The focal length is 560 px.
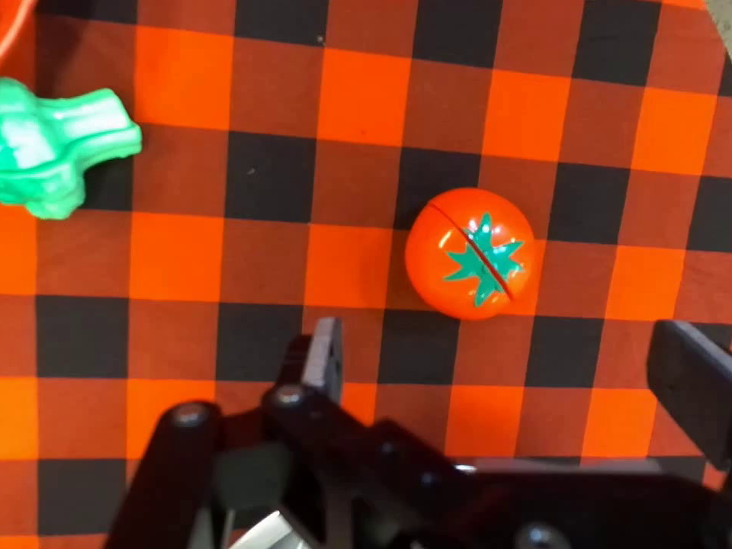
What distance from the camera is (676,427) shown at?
0.321 m

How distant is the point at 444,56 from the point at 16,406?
26.6cm

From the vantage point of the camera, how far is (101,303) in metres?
0.272

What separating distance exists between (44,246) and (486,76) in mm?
224

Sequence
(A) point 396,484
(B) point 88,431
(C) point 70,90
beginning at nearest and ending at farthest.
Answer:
1. (A) point 396,484
2. (C) point 70,90
3. (B) point 88,431

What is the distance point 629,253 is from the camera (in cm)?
29.8

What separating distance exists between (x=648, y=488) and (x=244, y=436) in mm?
74

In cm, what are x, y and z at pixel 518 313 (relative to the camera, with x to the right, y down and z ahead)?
(8.2, 2.1, 29.6)

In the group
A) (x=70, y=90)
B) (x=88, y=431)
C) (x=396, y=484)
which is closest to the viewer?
(x=396, y=484)

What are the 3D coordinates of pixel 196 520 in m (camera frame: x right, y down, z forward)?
(-0.025, 0.037, 0.084)

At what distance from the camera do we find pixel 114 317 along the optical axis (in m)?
0.274

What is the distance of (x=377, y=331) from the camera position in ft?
0.950

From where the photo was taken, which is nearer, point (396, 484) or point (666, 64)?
point (396, 484)

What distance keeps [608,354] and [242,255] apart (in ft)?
0.673

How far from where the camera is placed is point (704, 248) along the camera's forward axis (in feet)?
0.994

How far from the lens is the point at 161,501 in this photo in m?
0.088

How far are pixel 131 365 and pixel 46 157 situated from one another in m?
0.107

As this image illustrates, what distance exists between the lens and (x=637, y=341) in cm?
30.8

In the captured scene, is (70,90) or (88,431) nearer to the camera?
(70,90)

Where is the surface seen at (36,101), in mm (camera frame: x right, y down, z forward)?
(-129, -68, 226)

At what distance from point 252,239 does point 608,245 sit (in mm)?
187

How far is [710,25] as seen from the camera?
0.920 ft

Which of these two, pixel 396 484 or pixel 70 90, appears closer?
pixel 396 484
